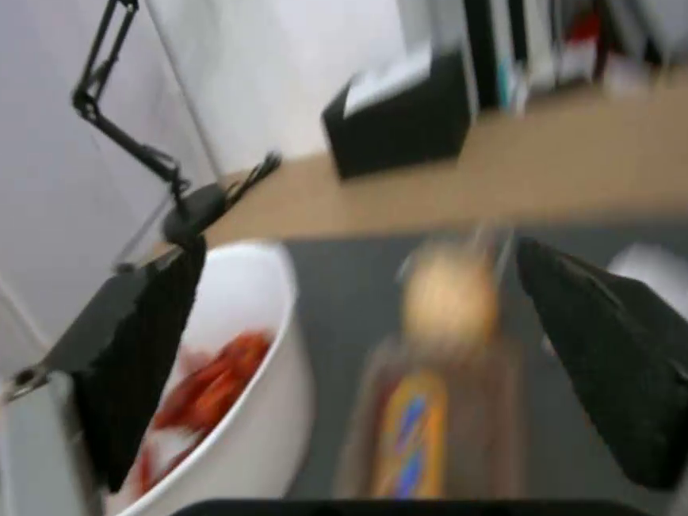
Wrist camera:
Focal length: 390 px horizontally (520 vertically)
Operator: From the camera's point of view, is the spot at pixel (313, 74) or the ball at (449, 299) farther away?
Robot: spot at pixel (313, 74)
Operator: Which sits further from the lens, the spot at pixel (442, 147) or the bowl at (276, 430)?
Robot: spot at pixel (442, 147)
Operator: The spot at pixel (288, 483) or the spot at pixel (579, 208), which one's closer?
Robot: spot at pixel (288, 483)
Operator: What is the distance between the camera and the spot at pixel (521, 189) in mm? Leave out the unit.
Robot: 448
